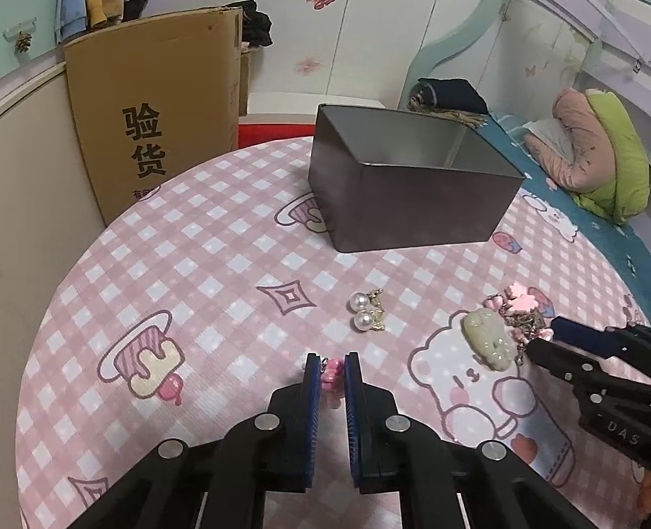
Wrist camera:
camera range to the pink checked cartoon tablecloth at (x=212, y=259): 19.1 cm
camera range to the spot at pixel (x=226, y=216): 21.9 cm
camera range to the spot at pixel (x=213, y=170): 25.9 cm
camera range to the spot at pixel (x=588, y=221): 98.3 cm
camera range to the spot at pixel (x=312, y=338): 16.5 cm
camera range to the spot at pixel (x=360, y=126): 23.9 cm
